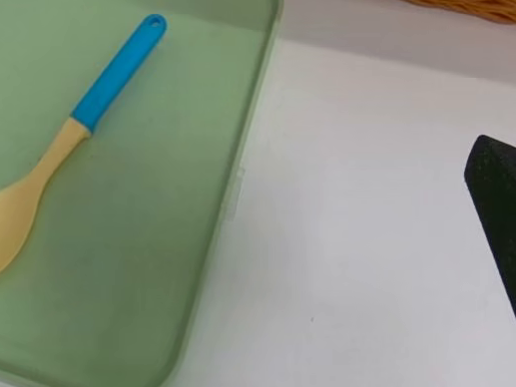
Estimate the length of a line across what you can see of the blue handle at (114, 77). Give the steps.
Physical size: about 7.7 cm
Endpoints: (81, 123), (159, 15)
Size in pixels = sqrt((159 - 81)^2 + (123 - 15)^2) = 133 px
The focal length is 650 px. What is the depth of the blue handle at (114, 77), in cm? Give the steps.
Distance = focal length * physical size / size in pixels = 650 * 7.7 / 133 = 37.6 cm
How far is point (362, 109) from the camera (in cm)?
36.0
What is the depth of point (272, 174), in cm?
35.1
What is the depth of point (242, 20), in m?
0.384
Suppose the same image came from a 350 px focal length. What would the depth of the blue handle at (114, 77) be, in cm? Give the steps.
Distance = focal length * physical size / size in pixels = 350 * 7.7 / 133 = 20.3 cm
